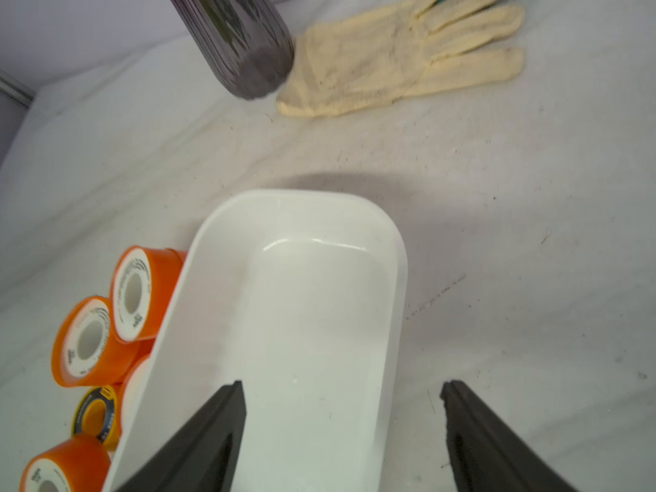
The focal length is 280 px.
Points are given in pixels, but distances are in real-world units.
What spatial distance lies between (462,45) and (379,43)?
0.09m

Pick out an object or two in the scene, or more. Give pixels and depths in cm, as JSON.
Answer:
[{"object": "storage box", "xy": [299, 196], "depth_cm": 19.3}]

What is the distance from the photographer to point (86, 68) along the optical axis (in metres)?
0.54

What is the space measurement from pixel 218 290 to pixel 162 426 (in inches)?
3.47

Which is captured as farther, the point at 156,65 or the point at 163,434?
the point at 156,65

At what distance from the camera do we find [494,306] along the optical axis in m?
0.19

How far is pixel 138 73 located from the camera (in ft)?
1.56

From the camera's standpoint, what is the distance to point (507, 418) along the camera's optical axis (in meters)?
0.17

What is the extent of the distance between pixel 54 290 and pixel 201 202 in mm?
231

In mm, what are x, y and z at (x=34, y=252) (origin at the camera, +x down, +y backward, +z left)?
(9, -415, 422)

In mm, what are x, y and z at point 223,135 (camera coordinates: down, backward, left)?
(-131, -352, 131)

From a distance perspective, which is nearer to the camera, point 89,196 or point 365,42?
point 365,42

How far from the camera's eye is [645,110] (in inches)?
7.73

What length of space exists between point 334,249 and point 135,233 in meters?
0.27

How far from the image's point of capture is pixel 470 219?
0.22m

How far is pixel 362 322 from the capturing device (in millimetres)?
217

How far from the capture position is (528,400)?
0.17 meters

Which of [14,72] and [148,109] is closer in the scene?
[148,109]
